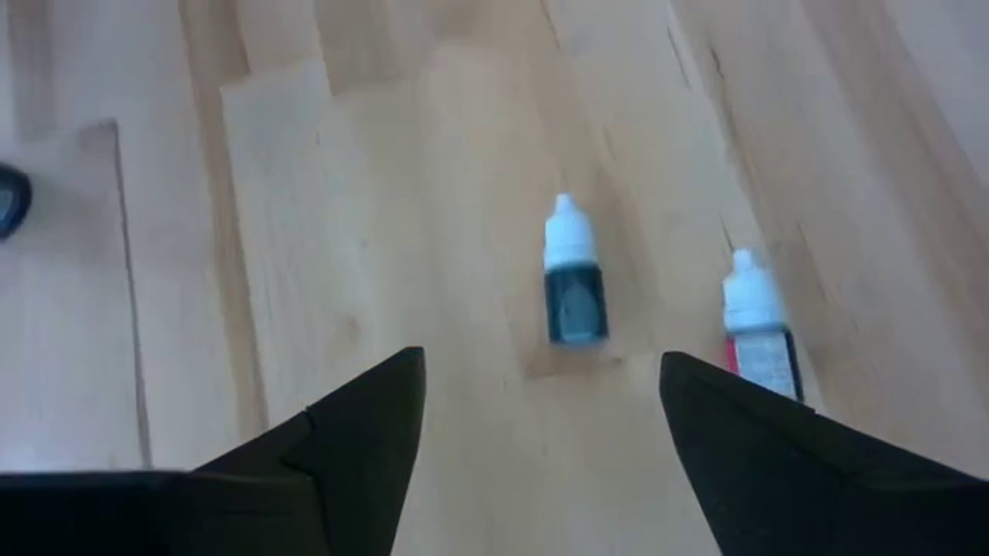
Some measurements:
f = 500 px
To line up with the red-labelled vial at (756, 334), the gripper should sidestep right.
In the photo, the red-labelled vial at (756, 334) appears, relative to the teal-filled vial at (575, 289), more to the right.
